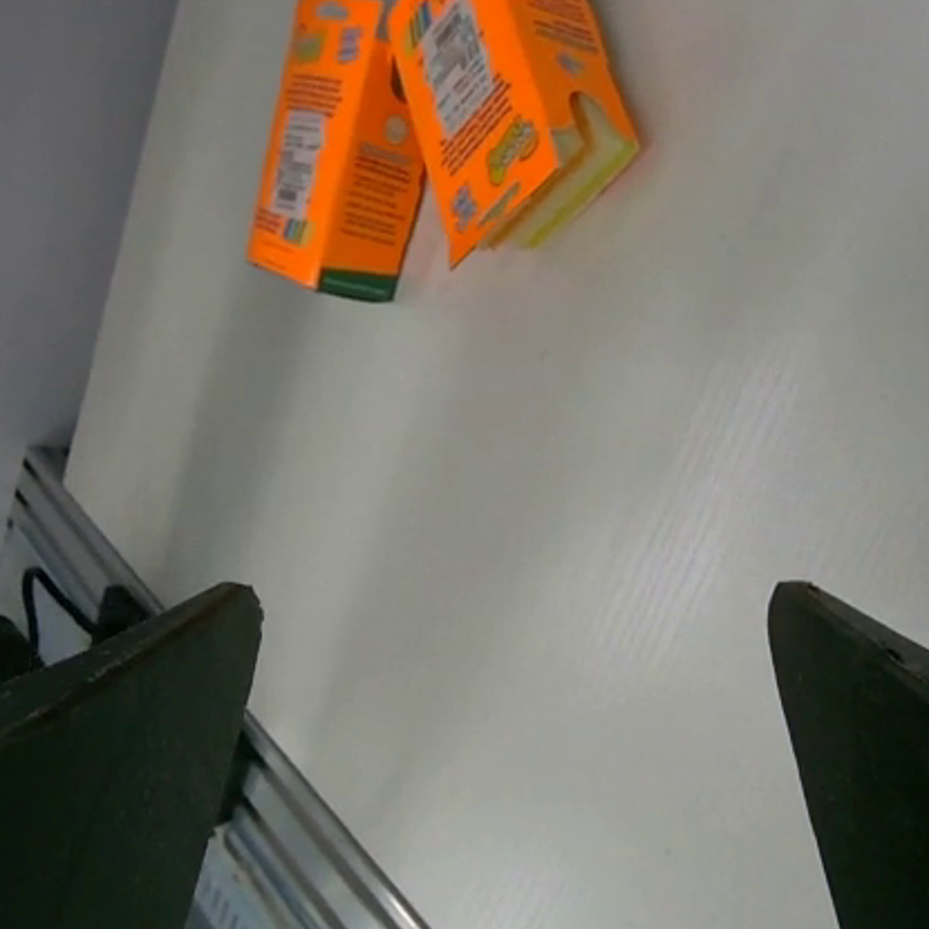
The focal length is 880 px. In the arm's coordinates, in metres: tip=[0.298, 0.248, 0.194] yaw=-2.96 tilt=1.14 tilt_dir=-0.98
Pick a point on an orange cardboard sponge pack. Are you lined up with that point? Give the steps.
Orange cardboard sponge pack: pixel (343, 169)
Where the gripper would land if lowered vertically: (865, 589)
Offset right in the image ~ -0.208 m
Offset up in the image ~ 0.186 m
Image right, in the arm's axes = (cos(yaw), sin(yaw)) = (cos(-2.96), sin(-2.96)) = (-0.984, -0.181)
Image up, in the arm's axes = (-sin(yaw), cos(yaw)) = (0.181, -0.984)
Move = offset right * image right + offset up * image up = -0.208 * (-0.984, -0.181) + 0.186 * (0.181, -0.984) = (0.238, -0.145) m
Goal = tip + move = (0.298, 0.248) + (0.238, -0.145) = (0.536, 0.103) m
Length of the move = sqrt(0.238**2 + (-0.145)**2) = 0.279 m
Lined up (within 0.02 m)? 0.279 >= 0.02, so no
